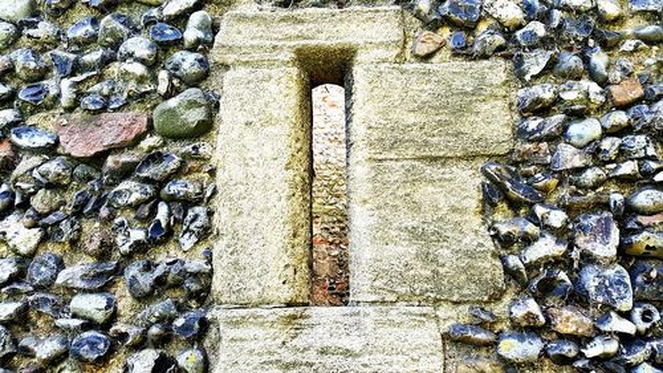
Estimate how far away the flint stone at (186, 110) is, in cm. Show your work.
Opposite edges: (152, 114), (213, 114)
Actual size ≈ 20.2 cm
Size in the image = 213 - 152 = 61 px
Focal length ≈ 660 px
Distance = focal length · actual size / size in the image = 660 · 20.2 / 61 = 218.6 cm
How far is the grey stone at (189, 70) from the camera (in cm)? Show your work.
Opposite edges: (164, 66), (209, 66)
Actual size ≈ 15.2 cm
Size in the image = 209 - 164 = 45 px
Distance = focal length · actual size / size in the image = 660 · 15.2 / 45 = 222.9 cm
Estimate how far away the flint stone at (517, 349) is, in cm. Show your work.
Opposite edges: (496, 346), (543, 347)
Actual size ≈ 13.0 cm
Size in the image = √((543 - 496)² + (347 - 346)²) = 47 px
Distance = focal length · actual size / size in the image = 660 · 13.0 / 47 = 182.6 cm
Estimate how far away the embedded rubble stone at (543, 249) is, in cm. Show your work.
Opposite edges: (519, 255), (566, 243)
Actual size ≈ 14.1 cm
Size in the image = √((566 - 519)² + (255 - 243)²) = 49 px
Distance = focal length · actual size / size in the image = 660 · 14.1 / 49 = 189.9 cm
